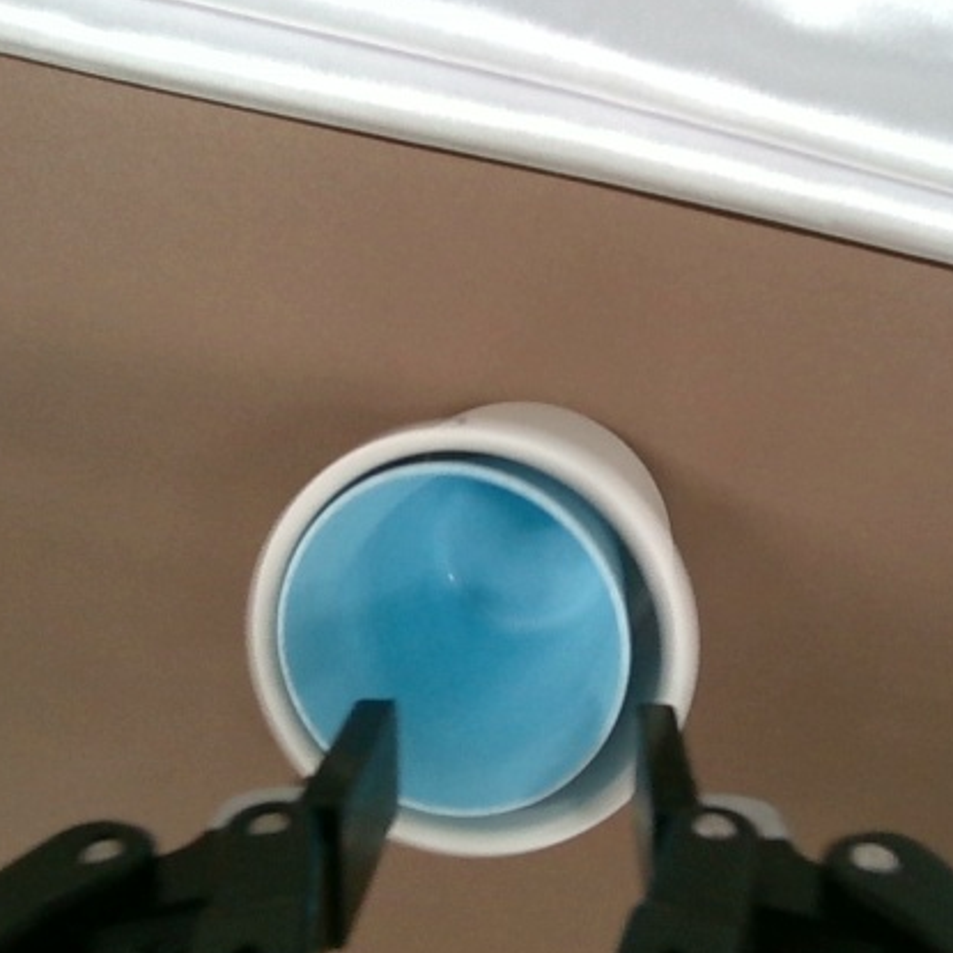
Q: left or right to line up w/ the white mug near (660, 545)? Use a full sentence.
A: Horizontally, the white mug near (660, 545) is offset from the gripper to the right.
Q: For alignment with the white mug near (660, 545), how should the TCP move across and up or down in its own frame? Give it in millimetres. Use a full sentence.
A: To line the gripper up with the white mug near (660, 545) in its own frame, it should move 29 millimetres to the right and 39 millimetres up.
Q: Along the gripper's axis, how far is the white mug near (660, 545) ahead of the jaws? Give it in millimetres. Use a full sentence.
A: Only counting the approach direction, the white mug near (660, 545) is forward of the fingertip plane by 23 millimetres.
